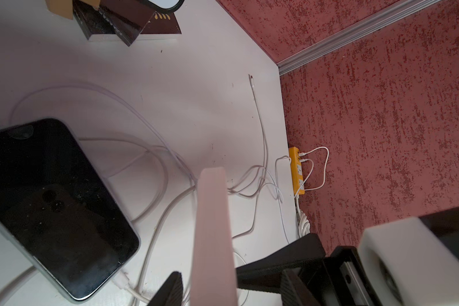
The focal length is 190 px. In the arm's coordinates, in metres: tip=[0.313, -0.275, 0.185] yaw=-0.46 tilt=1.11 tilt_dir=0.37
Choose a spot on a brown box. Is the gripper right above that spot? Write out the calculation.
Brown box: at (126, 20)
Going straight down, the gripper lands at: (99, 251)
Error right in the picture ~ -0.015 m (measured in the arm's xy plane; from this camera angle, the point appears right of the landing spot)
Error up in the picture ~ 0.242 m
Picture right, in the arm's axes = (cos(yaw), sin(yaw)) = (cos(-0.46), sin(-0.46)) = (0.896, -0.444)
Picture up, in the arm's axes = (-sin(yaw), cos(yaw)) = (0.444, 0.896)
Move = error right * picture right + error up * picture up = -0.015 * (0.896, -0.444) + 0.242 * (0.444, 0.896) = (0.094, 0.223) m
Goal = tip + move = (0.313, -0.275) + (0.094, 0.223) = (0.407, -0.052) m
Length of the move = sqrt(0.094**2 + 0.223**2) = 0.242 m
Lined up (within 0.02 m)? 0.242 >= 0.02, so no
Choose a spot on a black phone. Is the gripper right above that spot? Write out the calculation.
Black phone: at (48, 202)
Going straight down, the gripper lands at: (99, 251)
Error right in the picture ~ -0.045 m
Error up in the picture ~ 0.042 m
Picture right, in the arm's axes = (cos(yaw), sin(yaw)) = (cos(-0.46), sin(-0.46)) = (0.896, -0.444)
Picture up, in the arm's axes = (-sin(yaw), cos(yaw)) = (0.444, 0.896)
Move = error right * picture right + error up * picture up = -0.045 * (0.896, -0.444) + 0.042 * (0.444, 0.896) = (-0.022, 0.058) m
Goal = tip + move = (0.313, -0.275) + (-0.022, 0.058) = (0.291, -0.217) m
Length of the move = sqrt((-0.022)**2 + 0.058**2) = 0.062 m
Lined up (within 0.02 m)? 0.062 >= 0.02, so no
